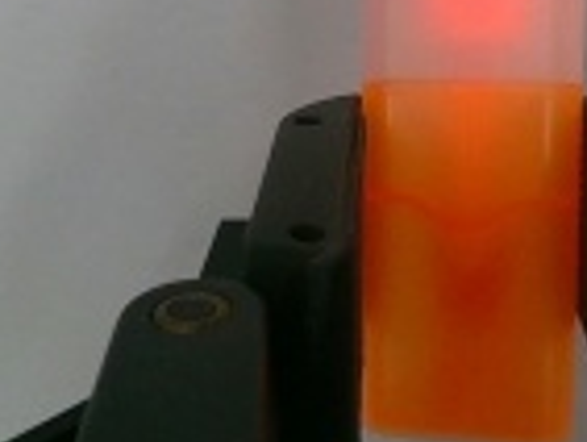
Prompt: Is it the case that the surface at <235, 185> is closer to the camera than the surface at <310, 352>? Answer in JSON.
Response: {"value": false}

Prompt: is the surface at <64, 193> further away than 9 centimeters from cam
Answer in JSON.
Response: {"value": true}

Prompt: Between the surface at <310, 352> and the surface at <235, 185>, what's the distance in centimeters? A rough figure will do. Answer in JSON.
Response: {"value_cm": 6}

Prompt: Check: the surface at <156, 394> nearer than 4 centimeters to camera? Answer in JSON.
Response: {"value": false}

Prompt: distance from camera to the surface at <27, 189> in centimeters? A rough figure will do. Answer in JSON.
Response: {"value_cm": 14}

